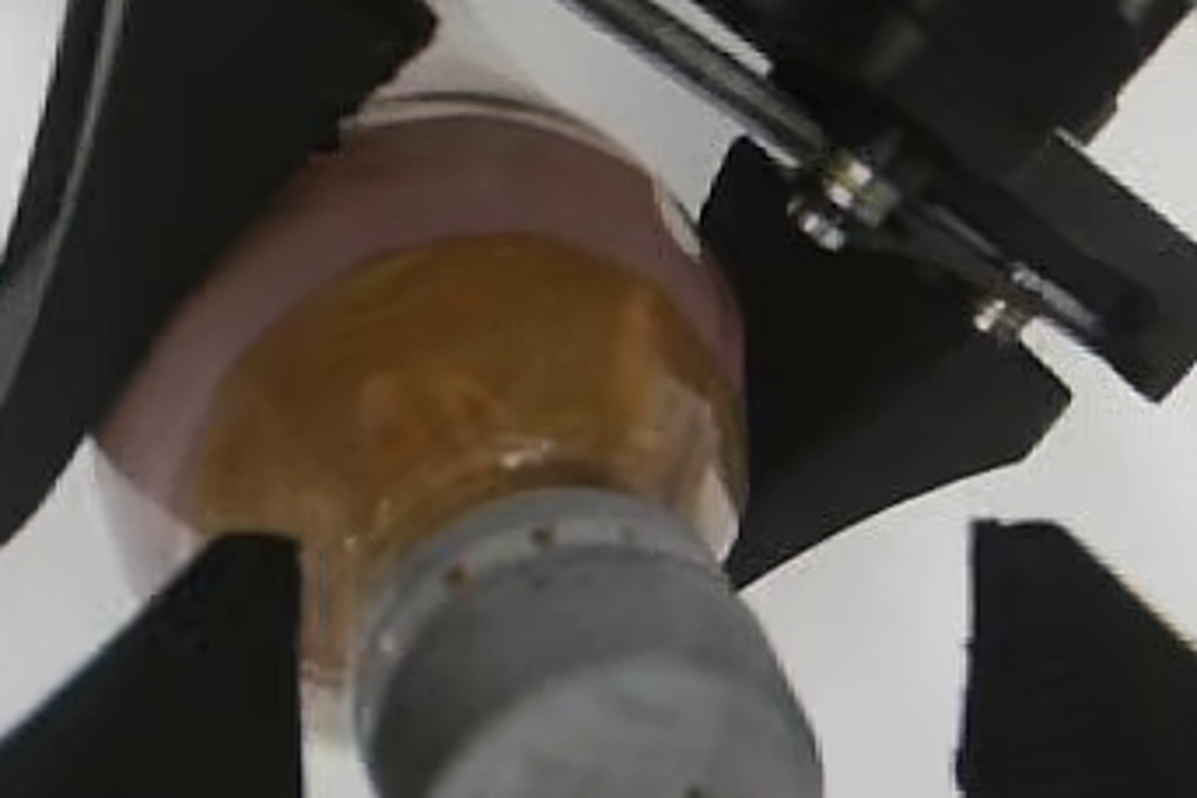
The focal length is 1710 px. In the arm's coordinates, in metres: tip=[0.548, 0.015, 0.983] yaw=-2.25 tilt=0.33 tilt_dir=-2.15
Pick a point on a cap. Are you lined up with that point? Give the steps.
Cap: pixel (589, 747)
Where the gripper would land: (646, 667)
Error right in the image ≈ -0.008 m
Error up in the image ≈ 0.003 m
Image right, in the arm's axes = (cos(yaw), sin(yaw)) = (cos(-2.25), sin(-2.25)) = (-0.628, -0.778)
Image up, in the arm's axes = (-sin(yaw), cos(yaw)) = (0.778, -0.628)
Move = error right * image right + error up * image up = -0.008 * (-0.628, -0.778) + 0.003 * (0.778, -0.628) = (0.007, 0.004) m
Goal = tip + move = (0.548, 0.015) + (0.007, 0.004) = (0.555, 0.019) m
Distance to move = sqrt(0.007^2 + 0.004^2) = 0.008 m
Lined up (within 0.02 m)? 0.008 < 0.02, so yes
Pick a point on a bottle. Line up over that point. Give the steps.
Bottle: pixel (456, 372)
Where the gripper would land: (646, 667)
Error right in the image ≈ -0.007 m
Error up in the image ≈ 0.011 m
Image right, in the arm's axes = (cos(yaw), sin(yaw)) = (cos(-2.25), sin(-2.25)) = (-0.628, -0.778)
Image up, in the arm's axes = (-sin(yaw), cos(yaw)) = (0.778, -0.628)
Move = error right * image right + error up * image up = -0.007 * (-0.628, -0.778) + 0.011 * (0.778, -0.628) = (0.013, -0.001) m
Goal = tip + move = (0.548, 0.015) + (0.013, -0.001) = (0.561, 0.014) m
Distance to move = sqrt(0.013^2 + (-0.001)^2) = 0.013 m
Lined up before moving (within 0.02 m)? 0.013 < 0.02, so yes
